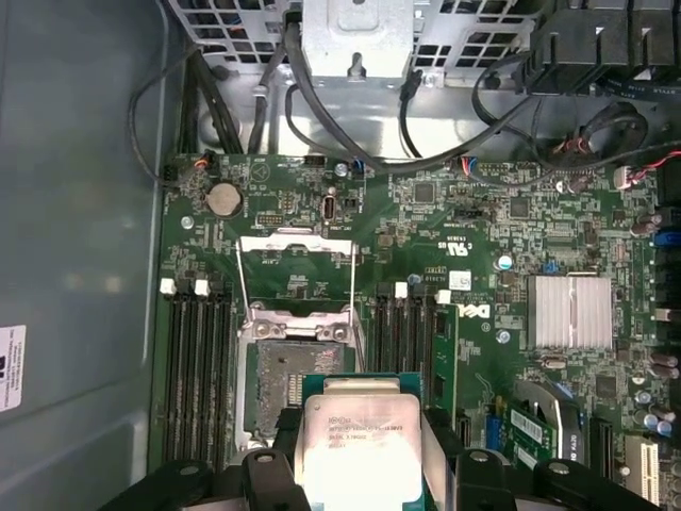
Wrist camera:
Taking the point at (585, 33) as the reference, the point at (436, 36) is farther away by 53 mm.
Between the point at (66, 371) and the point at (501, 238), the greater distance from the camera belongs to the point at (501, 238).
The point at (66, 371) and the point at (585, 33) sit about 273 mm from each other.
